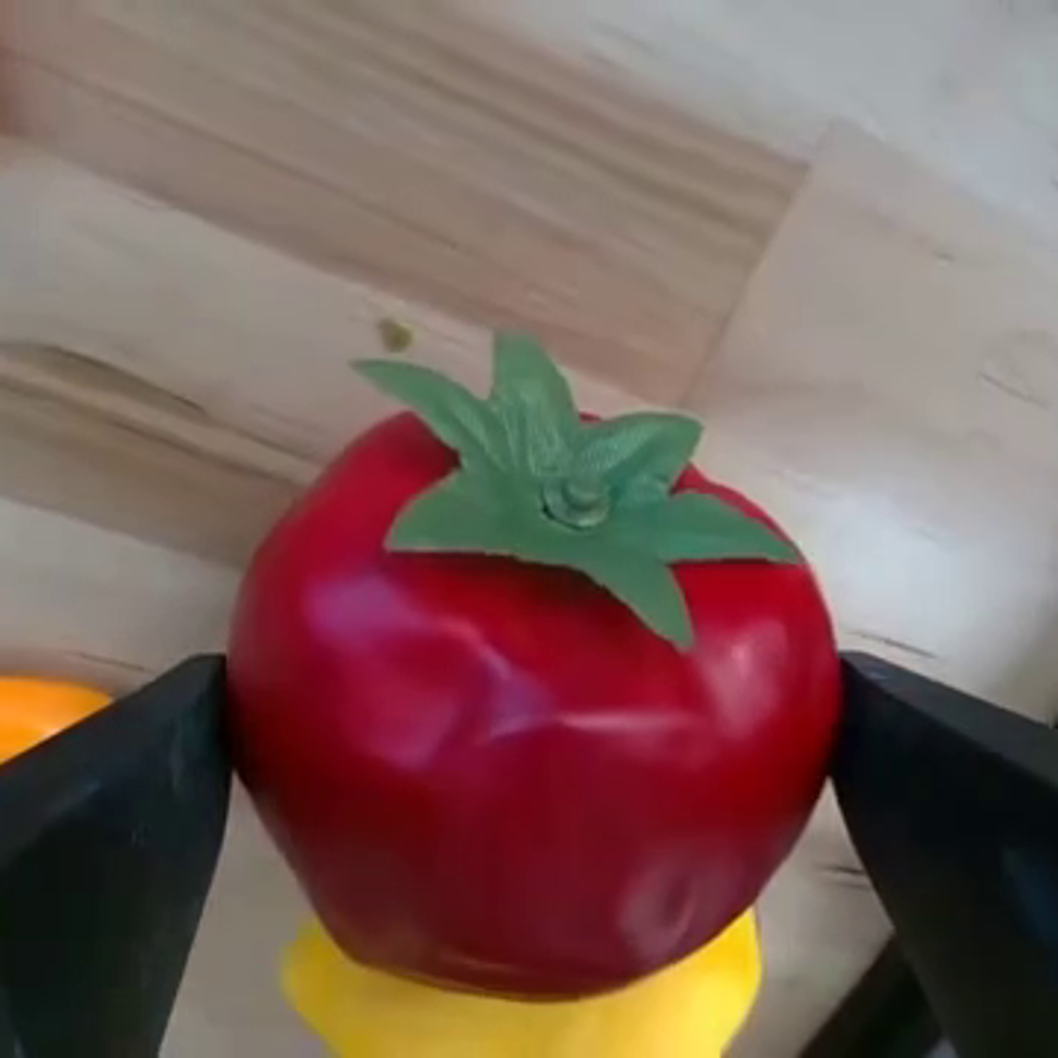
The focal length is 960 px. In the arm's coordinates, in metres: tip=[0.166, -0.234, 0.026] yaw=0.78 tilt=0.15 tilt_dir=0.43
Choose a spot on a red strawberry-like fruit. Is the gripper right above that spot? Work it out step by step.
Red strawberry-like fruit: at (533, 739)
Going straight down, the gripper lands at: (546, 692)
Error right in the image ≈ -0.007 m
Error up in the image ≈ 0.010 m (measured in the arm's xy plane; from this camera angle, the point appears below the landing spot)
Image right, in the arm's axes = (cos(yaw), sin(yaw)) = (cos(0.78), sin(0.78)) = (0.711, 0.703)
Image up, in the arm's axes = (-sin(yaw), cos(yaw)) = (-0.703, 0.711)
Move = error right * image right + error up * image up = -0.007 * (0.711, 0.703) + 0.010 * (-0.703, 0.711) = (-0.012, 0.002) m
Target = tip + move = (0.166, -0.234) + (-0.012, 0.002) = (0.154, -0.232) m
Distance to move = sqrt((-0.012)^2 + 0.002^2) = 0.012 m
Lined up (within 0.02 m)? 0.012 < 0.02, so yes
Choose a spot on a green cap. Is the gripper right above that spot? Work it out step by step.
Green cap: at (556, 486)
Going straight down, the gripper lands at: (546, 692)
Error right in the image ≈ -0.002 m
Error up in the image ≈ 0.027 m
Image right, in the arm's axes = (cos(yaw), sin(yaw)) = (cos(0.78), sin(0.78)) = (0.711, 0.703)
Image up, in the arm's axes = (-sin(yaw), cos(yaw)) = (-0.703, 0.711)
Move = error right * image right + error up * image up = -0.002 * (0.711, 0.703) + 0.027 * (-0.703, 0.711) = (-0.020, 0.018) m
Target = tip + move = (0.166, -0.234) + (-0.020, 0.018) = (0.146, -0.216) m
Distance to move = sqrt((-0.020)^2 + 0.018^2) = 0.027 m
Lined up (within 0.02 m)? 0.027 >= 0.02, so no
